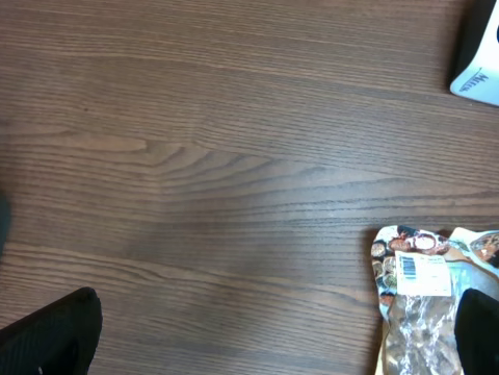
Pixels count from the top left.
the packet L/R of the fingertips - right
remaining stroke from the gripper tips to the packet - 8 inches
